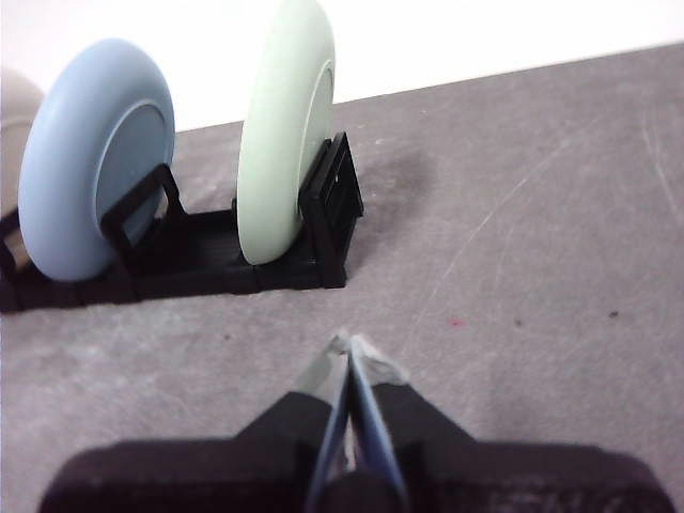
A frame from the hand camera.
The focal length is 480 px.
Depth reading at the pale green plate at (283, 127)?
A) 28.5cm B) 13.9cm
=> A
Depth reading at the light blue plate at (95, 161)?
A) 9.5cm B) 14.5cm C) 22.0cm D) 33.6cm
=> D
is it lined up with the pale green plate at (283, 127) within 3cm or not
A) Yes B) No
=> B
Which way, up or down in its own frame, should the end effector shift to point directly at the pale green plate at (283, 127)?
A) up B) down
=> A
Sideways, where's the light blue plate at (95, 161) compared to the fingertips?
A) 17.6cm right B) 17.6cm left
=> B
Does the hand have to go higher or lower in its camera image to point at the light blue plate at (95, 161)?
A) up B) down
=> A
